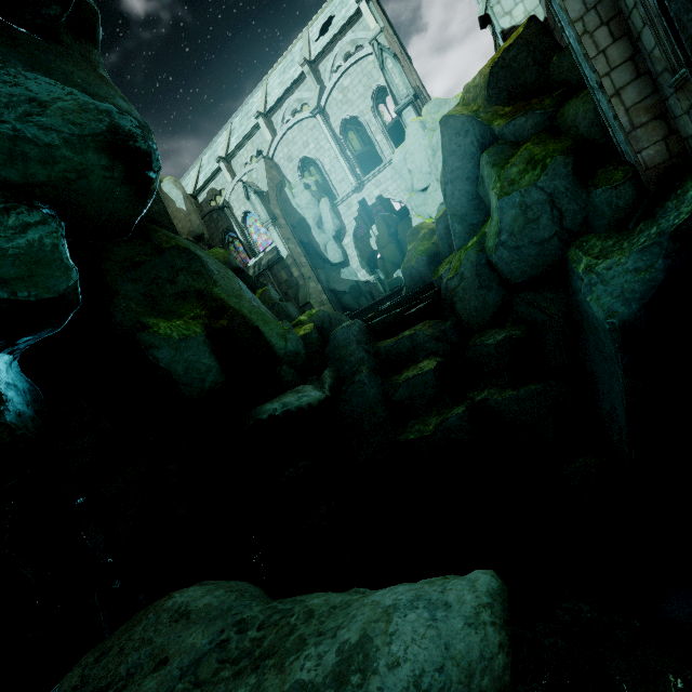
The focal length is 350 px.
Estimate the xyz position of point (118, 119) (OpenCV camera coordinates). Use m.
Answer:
(-4.71, -4.69, 7.16)

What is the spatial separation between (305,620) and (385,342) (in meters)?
6.97

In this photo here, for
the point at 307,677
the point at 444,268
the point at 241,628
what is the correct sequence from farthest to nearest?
the point at 444,268, the point at 241,628, the point at 307,677

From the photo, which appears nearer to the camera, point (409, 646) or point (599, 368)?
point (409, 646)

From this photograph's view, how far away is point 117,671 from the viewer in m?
4.15

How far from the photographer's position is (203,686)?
3523 millimetres

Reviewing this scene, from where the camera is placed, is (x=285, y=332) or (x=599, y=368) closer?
(x=599, y=368)

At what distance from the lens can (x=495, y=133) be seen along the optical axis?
7973 millimetres

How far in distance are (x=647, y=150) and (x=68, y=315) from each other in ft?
36.6

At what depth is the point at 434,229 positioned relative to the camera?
476 inches

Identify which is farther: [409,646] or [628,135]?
[628,135]

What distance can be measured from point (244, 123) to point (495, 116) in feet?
114

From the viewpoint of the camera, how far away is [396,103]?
19.6 m

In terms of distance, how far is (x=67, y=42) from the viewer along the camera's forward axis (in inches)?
323

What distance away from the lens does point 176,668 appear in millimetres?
3861

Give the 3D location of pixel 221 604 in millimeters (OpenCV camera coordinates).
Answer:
(-1693, 3511, 4691)

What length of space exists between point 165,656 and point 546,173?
9.52 m

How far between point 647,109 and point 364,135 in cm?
3754

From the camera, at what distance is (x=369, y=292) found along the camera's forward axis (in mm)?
28812

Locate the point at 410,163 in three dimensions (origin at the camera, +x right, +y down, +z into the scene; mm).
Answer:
(3605, -10210, 19391)

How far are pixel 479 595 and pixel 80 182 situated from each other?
9084mm

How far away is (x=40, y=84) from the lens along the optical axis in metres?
6.27

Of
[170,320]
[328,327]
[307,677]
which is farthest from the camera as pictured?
[328,327]
